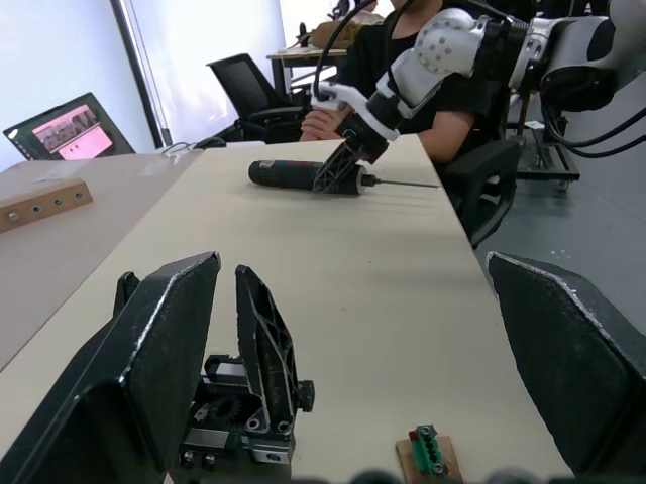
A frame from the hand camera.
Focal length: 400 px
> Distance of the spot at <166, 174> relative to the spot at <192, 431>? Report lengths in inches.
Measured in 3D, the distance from the spot at <192, 431> to the spot at <166, 174> is 21.7 in.
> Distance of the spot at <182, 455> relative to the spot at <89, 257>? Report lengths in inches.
Measured in 3D, the distance from the spot at <89, 257> to the spot at <182, 455> is 13.9 in.
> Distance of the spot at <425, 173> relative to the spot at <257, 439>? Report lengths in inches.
Measured in 3D, the distance from the spot at <257, 439> to the spot at <425, 173> is 17.4 in.
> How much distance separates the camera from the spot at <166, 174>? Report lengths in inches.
The z-distance from the camera to the spot at <166, 174> is 25.6 in.
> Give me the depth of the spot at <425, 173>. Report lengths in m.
The z-distance from the camera to the spot at <425, 173> is 0.539 m.
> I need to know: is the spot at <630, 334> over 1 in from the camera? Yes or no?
Yes.
